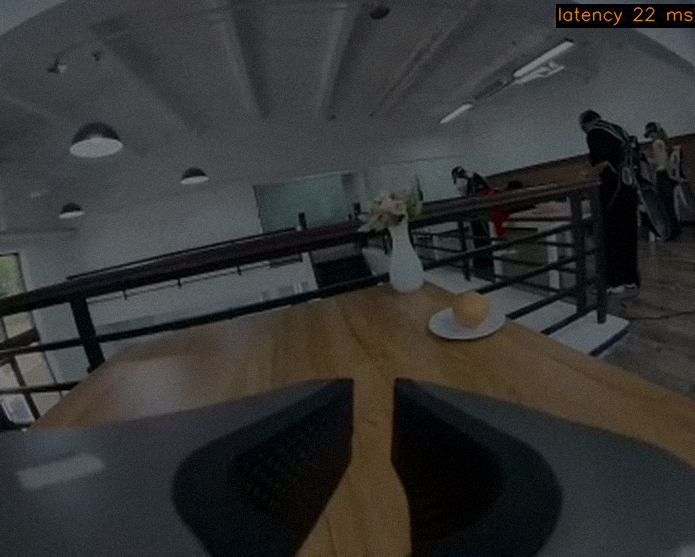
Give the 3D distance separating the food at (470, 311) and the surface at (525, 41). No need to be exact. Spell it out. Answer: Five hundred thirty-two centimetres
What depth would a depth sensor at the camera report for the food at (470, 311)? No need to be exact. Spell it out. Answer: Fifty-four centimetres
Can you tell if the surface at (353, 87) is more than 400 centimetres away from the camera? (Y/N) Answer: Y
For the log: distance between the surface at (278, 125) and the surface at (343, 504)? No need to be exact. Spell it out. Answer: Seven hundred forty-five centimetres
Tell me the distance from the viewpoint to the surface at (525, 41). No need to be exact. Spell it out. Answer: Three hundred twenty-one centimetres
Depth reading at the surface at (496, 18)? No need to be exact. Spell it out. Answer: Two hundred seventy-eight centimetres
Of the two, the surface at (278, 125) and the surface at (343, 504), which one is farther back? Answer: The surface at (278, 125)
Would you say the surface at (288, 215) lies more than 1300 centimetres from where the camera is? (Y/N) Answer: N
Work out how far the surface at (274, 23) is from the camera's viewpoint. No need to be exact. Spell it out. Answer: Two hundred ninety-six centimetres
